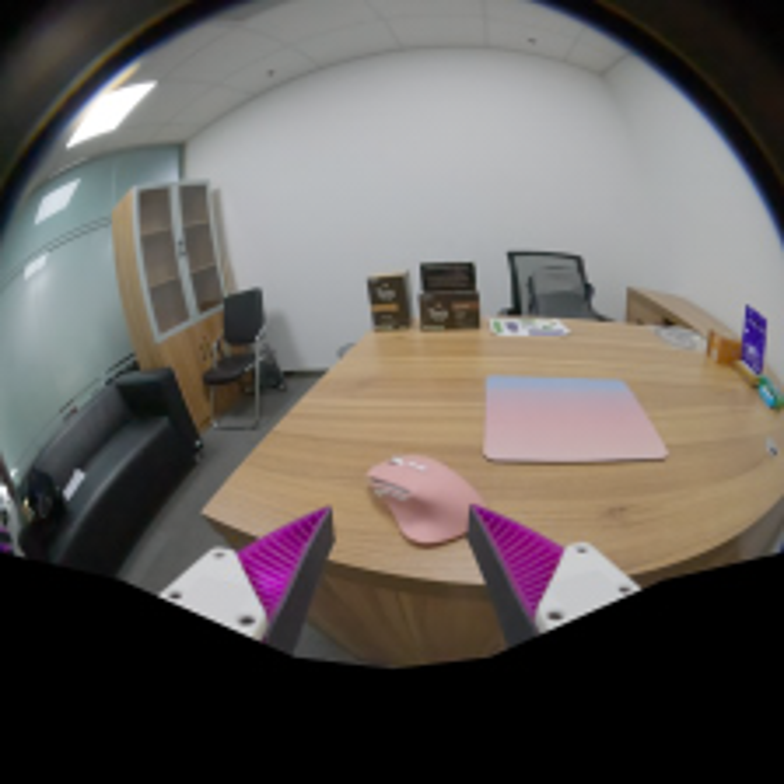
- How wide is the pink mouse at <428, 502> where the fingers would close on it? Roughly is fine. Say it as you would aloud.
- seven centimetres
